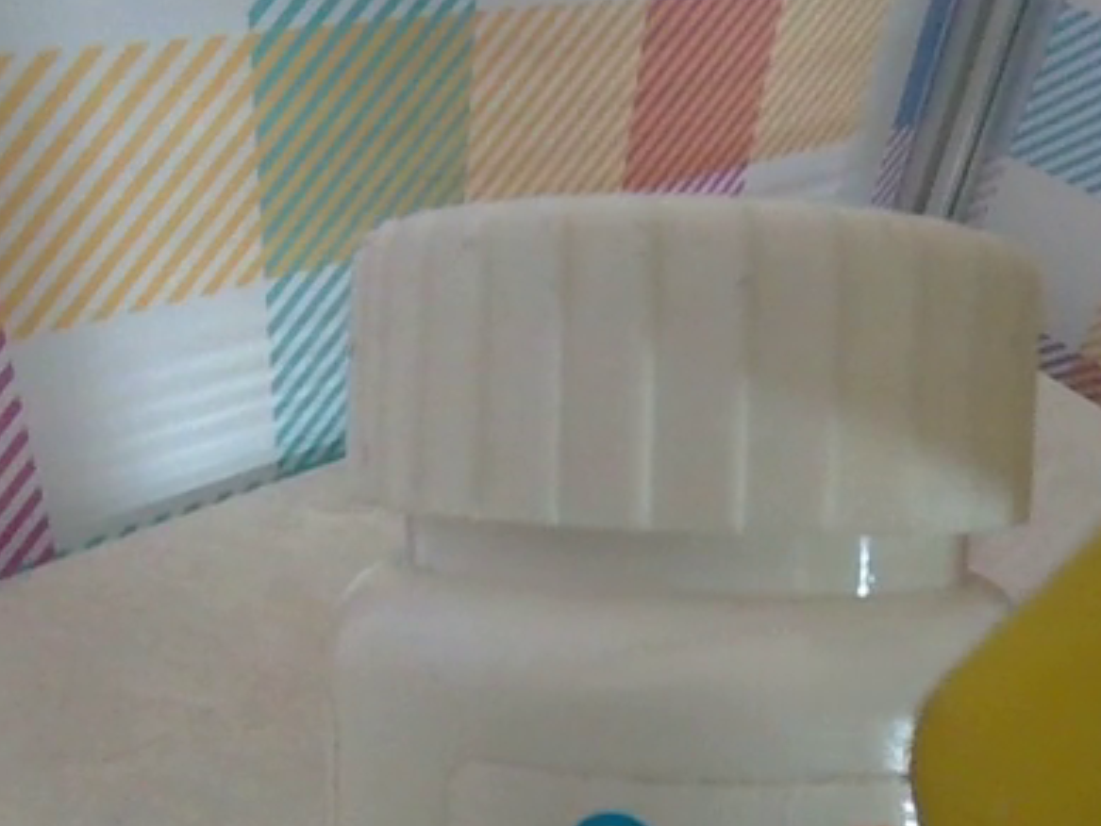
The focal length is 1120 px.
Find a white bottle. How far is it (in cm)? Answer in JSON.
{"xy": [612, 742], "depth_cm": 4.8}
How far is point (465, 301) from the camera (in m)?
0.052
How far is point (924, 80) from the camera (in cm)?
63.4
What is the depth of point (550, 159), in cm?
46.5
